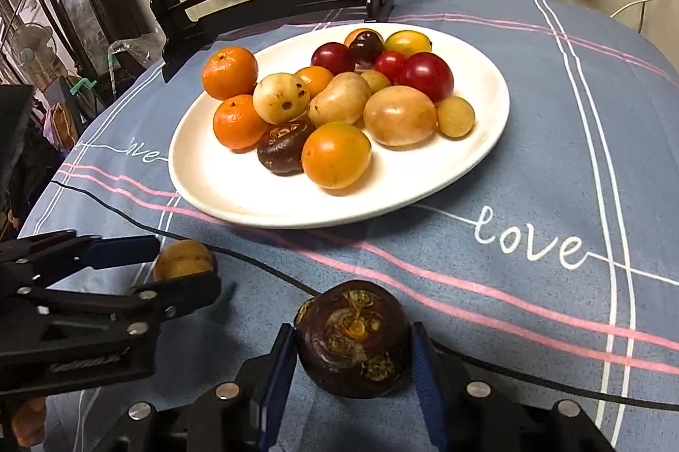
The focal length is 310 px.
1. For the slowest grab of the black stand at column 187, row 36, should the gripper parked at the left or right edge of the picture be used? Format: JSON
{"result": "right"}
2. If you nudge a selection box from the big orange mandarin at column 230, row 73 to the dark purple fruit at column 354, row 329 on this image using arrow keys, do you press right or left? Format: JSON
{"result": "right"}
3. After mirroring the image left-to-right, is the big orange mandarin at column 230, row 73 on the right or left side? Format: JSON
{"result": "right"}
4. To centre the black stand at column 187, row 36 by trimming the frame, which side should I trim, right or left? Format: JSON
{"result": "right"}
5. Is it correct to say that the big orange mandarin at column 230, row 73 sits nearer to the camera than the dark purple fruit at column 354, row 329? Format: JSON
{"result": "no"}
